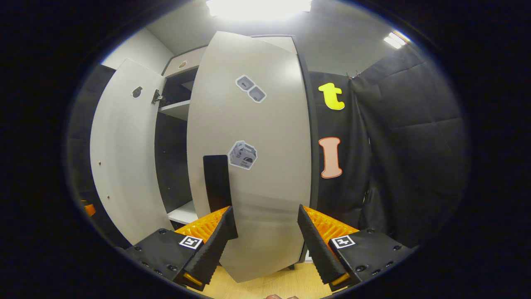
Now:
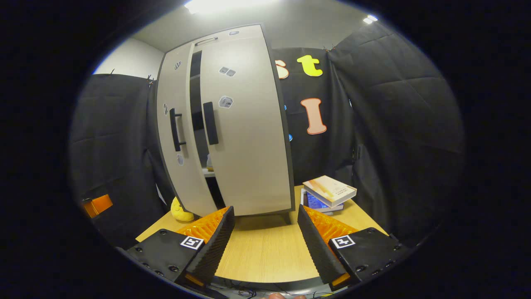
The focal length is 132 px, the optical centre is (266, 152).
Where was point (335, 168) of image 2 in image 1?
[343, 211]
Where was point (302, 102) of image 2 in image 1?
[320, 141]
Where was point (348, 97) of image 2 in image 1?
[368, 137]
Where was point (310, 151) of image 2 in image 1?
[321, 195]
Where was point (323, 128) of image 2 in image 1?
[339, 171]
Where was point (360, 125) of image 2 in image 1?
[377, 168]
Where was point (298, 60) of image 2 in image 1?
[320, 88]
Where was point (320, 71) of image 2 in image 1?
[342, 104]
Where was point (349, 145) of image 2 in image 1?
[361, 189]
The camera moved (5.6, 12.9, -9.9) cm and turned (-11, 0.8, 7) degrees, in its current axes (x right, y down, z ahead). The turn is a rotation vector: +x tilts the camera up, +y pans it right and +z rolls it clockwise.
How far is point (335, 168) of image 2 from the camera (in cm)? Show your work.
In image 1: (343, 211)
Lens distortion: too large to triangulate
Depth ≈ 93.6 cm
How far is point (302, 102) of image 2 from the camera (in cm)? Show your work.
In image 1: (320, 141)
Lens distortion: too large to triangulate
Depth ≈ 84.9 cm
